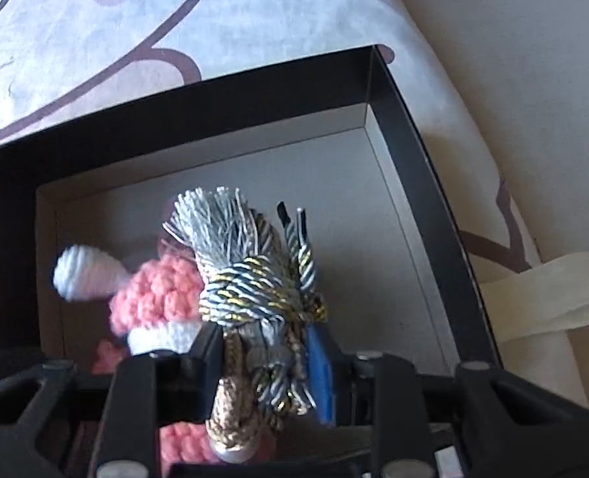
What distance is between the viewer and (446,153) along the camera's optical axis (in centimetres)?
27.6

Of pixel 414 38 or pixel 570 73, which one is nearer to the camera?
pixel 414 38

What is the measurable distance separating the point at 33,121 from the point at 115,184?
100 mm

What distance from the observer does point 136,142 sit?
0.781ft

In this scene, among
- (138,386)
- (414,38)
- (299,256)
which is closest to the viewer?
(138,386)

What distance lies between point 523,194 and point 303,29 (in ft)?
0.92

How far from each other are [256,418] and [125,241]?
6.07 inches

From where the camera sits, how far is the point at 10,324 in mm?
189

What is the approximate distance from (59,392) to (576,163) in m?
0.53

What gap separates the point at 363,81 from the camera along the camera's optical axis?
23.5 cm

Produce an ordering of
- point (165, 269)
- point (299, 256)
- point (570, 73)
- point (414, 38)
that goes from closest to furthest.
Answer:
1. point (299, 256)
2. point (165, 269)
3. point (414, 38)
4. point (570, 73)

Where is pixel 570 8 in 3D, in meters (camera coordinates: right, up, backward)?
(0.397, 0.317, -0.545)

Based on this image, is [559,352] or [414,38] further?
[414,38]

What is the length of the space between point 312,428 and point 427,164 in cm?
12.1

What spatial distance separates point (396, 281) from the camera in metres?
0.24

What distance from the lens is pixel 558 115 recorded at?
478 millimetres

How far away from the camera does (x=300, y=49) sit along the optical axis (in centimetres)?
30.3

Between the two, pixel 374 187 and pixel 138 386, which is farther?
pixel 374 187

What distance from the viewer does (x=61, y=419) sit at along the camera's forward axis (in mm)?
71

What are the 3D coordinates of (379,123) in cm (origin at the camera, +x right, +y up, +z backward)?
(4.4, 5.9, -24.1)

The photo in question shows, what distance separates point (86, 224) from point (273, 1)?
20.7cm

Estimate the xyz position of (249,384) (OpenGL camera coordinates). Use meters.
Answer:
(-0.012, -0.041, -0.132)

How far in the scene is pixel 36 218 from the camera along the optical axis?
0.764 feet
